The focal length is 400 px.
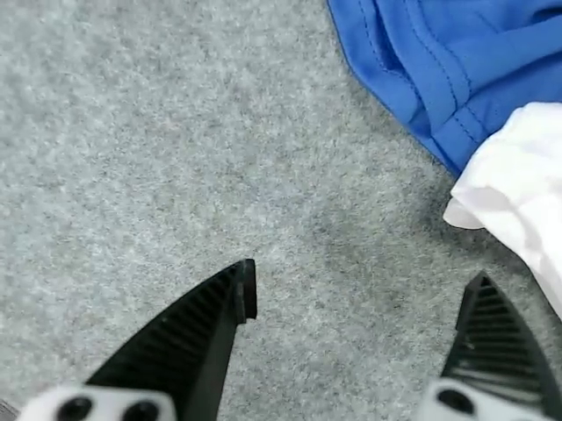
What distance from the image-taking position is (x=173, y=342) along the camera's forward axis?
95 millimetres

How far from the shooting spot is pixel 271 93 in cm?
17.3

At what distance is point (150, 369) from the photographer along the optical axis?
8.6cm

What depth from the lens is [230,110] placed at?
0.175m

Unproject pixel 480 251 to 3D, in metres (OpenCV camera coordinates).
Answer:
(0.096, 0.021, 0.183)

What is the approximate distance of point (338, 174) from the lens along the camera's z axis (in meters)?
0.180

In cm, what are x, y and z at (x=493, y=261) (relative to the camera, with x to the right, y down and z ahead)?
(10.2, 2.6, 18.4)

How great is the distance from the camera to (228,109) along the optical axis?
0.574ft

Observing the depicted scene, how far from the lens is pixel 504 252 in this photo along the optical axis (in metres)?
0.182

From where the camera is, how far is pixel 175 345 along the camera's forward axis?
0.094 meters

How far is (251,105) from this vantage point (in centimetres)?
17.4
